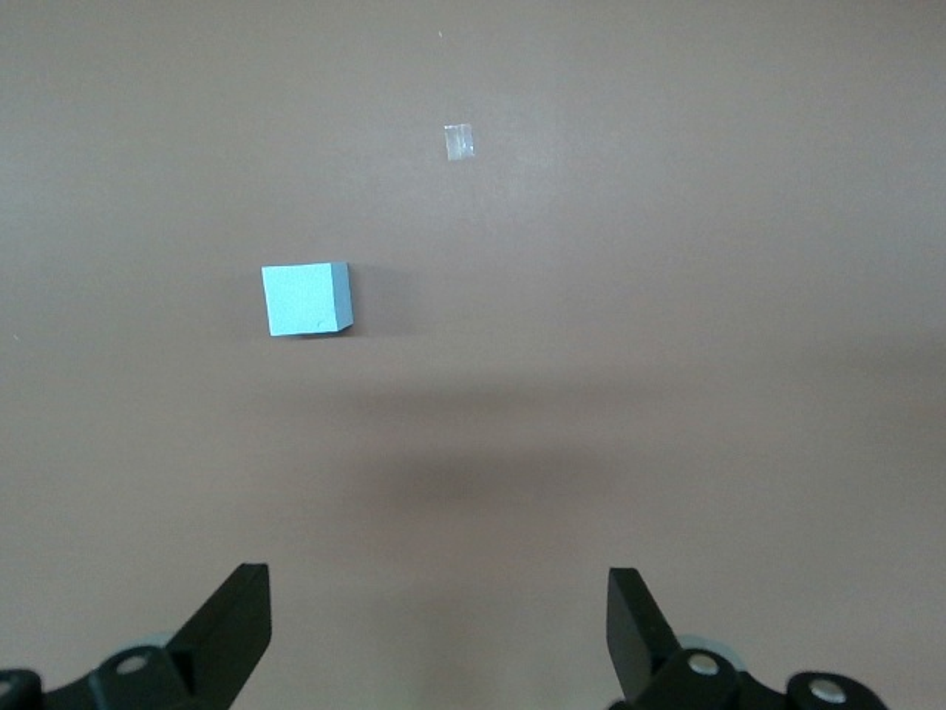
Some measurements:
Does the blue block fit in 3.6cm of space side to side? (yes/no) Answer: no
What depth would a depth sensor at the camera report for the blue block? I need it in cm. Answer: 49.6cm
